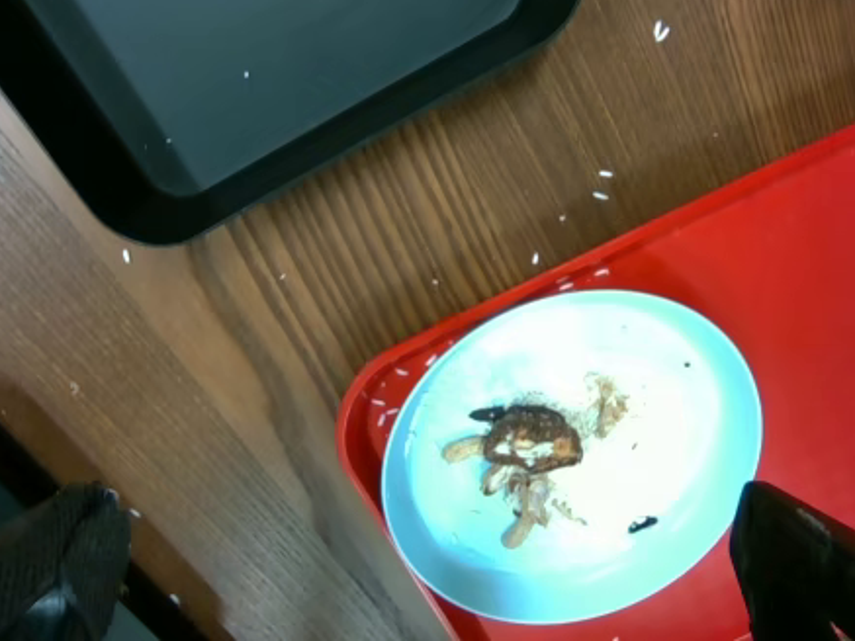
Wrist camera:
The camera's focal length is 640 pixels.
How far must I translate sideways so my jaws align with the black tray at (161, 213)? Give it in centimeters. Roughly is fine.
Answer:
It's 10 centimeters to the left.
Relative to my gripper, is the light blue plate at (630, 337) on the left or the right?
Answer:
Should be right.
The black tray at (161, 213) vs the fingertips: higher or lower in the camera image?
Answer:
The black tray at (161, 213) is higher in the camera image.
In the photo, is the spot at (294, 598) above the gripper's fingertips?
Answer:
No.
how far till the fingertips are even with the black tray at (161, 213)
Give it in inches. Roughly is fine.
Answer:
Approx. 6 inches.
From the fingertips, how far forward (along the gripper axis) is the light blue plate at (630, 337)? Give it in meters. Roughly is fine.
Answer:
0.18 meters forward.
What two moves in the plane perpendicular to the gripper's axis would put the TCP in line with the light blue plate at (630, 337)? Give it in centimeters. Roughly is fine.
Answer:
Go 9 centimeters to the right and 8 centimeters down.
